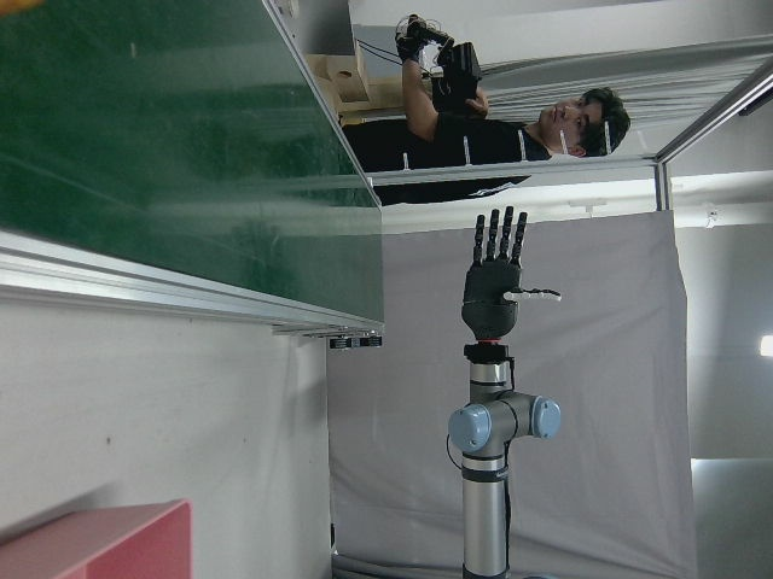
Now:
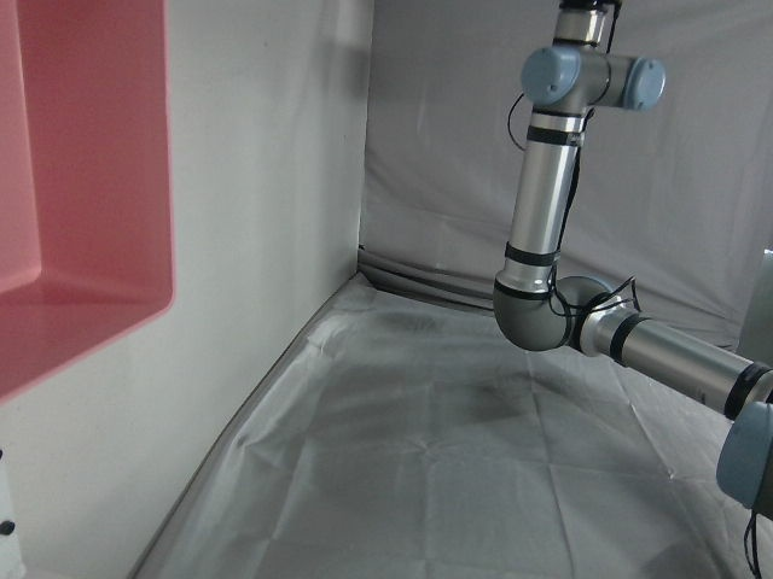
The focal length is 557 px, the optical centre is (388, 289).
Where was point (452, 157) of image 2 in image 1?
[407, 458]
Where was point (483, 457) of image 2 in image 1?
out of view
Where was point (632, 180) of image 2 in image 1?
[564, 461]
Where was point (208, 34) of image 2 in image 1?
[204, 466]
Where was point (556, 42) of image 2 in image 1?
[472, 385]
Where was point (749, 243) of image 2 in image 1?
[677, 501]
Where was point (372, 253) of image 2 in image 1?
[346, 557]
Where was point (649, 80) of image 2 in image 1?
[547, 416]
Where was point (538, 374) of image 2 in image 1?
out of view
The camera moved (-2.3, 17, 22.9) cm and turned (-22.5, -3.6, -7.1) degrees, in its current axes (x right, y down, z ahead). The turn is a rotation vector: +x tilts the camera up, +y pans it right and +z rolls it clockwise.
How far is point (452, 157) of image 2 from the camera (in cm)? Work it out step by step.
Same point in image 1: (407, 458)
Lens distortion: small
Corrected for the turn = (407, 458) rotated by (22.5, 3.6, 7.1) degrees = (434, 238)
Shift in y = 238 - 157 = 81 px
Pixels from centre = 238 - 289 = -51 px
Depth = (focal length * move down - pixels from centre * move ahead) / shift = (557 * 17 - (-51) * 22.9) / 81 = (9469 - (-1167.9)) / 81 = 10636.9 / 81 = 131.3 cm
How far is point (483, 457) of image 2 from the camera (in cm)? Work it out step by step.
Same point in image 1: out of view, so can't triangulate
Estimated depth: about 85.5 cm
